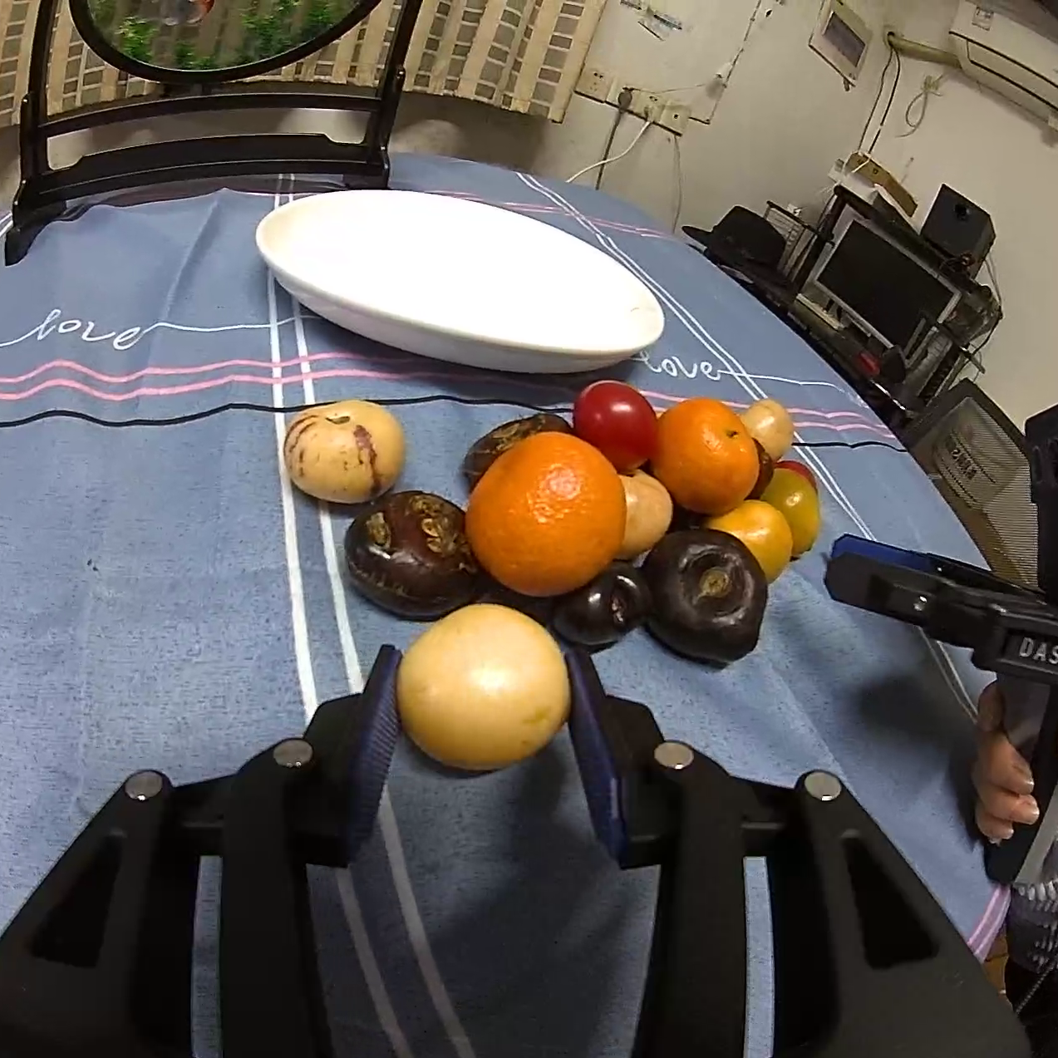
teleop here, will the speckled cream fruit at column 345, row 451 fit between the pads at 0.08 m open? Yes or no?
Yes.
Please tell me whether the blue tablecloth at column 66, row 599 or the empty white dish at column 457, row 279 is farther from the camera. Tell me briefly.
The more distant is the empty white dish.
